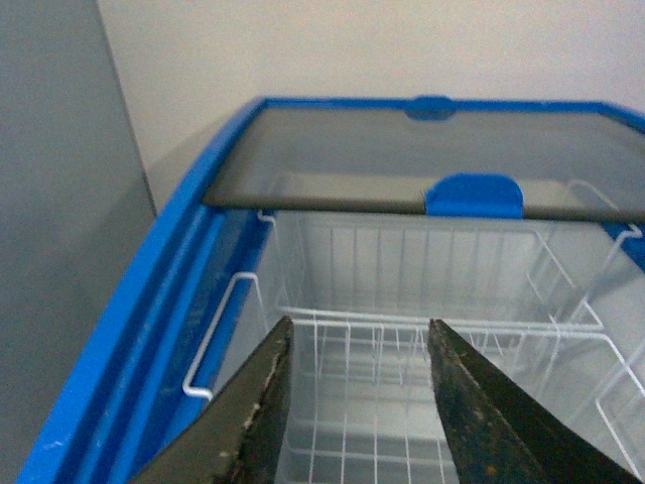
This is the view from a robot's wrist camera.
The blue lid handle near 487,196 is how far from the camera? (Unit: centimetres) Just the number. 33.1
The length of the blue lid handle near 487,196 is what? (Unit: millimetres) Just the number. 77
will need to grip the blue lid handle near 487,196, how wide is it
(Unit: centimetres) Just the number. 3.6
